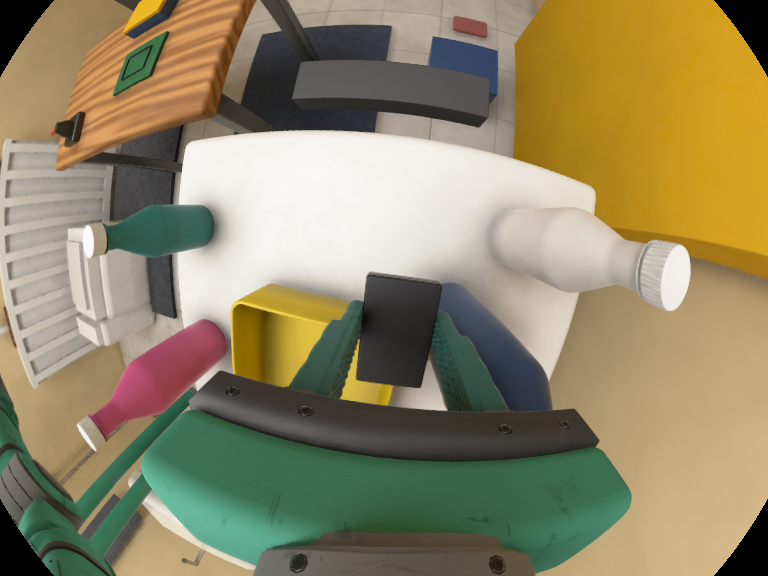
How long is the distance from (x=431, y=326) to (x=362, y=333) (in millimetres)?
52

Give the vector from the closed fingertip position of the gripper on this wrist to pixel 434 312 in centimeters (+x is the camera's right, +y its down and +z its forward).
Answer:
(2.6, -0.7, -1.7)

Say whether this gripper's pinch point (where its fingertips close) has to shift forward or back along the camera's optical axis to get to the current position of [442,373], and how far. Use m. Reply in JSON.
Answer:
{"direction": "back", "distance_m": 0.059}

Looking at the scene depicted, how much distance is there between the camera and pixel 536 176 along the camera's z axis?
10.35 inches

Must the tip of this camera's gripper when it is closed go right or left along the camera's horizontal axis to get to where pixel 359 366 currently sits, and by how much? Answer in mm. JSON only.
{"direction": "left", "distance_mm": 31}

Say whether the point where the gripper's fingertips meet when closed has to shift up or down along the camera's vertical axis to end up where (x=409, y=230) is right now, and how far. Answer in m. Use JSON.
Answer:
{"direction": "up", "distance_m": 0.089}

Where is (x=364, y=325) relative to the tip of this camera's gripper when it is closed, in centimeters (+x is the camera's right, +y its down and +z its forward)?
(-2.5, 0.3, -1.2)

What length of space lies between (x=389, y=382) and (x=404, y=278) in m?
0.086

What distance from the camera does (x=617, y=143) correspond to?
1.040 ft

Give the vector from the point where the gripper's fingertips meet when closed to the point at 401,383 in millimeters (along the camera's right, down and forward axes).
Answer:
(3, 53, -1)

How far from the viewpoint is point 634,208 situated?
29.9 centimetres

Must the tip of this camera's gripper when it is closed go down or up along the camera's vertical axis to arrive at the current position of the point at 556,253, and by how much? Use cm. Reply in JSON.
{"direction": "up", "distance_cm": 4.9}

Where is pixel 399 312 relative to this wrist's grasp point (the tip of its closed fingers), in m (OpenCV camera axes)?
(0.000, -0.008, -0.016)

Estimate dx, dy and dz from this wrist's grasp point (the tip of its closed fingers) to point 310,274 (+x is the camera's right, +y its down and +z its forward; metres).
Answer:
(-0.099, -0.041, 0.101)

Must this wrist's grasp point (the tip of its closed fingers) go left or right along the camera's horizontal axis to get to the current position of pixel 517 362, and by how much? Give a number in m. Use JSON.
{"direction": "right", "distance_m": 0.072}

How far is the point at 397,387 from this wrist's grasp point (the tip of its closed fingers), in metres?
0.174

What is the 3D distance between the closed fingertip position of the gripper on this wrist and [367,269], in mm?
111

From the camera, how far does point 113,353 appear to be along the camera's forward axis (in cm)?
136.5

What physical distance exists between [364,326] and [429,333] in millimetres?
49

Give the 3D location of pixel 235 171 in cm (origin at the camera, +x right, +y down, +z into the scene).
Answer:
(-19.0, -14.9, 27.9)
